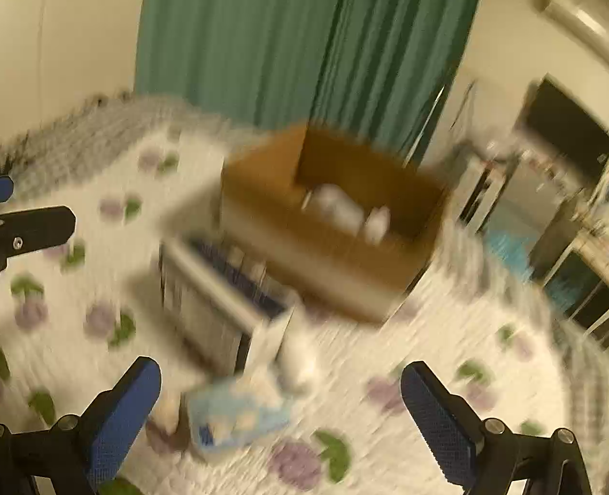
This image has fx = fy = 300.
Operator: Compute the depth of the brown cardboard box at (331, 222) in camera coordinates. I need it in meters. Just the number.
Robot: 0.243
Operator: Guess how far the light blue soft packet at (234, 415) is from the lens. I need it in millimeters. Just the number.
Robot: 159
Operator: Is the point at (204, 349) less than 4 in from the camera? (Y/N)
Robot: N
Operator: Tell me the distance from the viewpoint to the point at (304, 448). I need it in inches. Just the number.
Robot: 7.6
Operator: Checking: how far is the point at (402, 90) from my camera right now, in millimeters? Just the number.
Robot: 1769
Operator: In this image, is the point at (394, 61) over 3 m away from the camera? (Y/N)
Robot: N
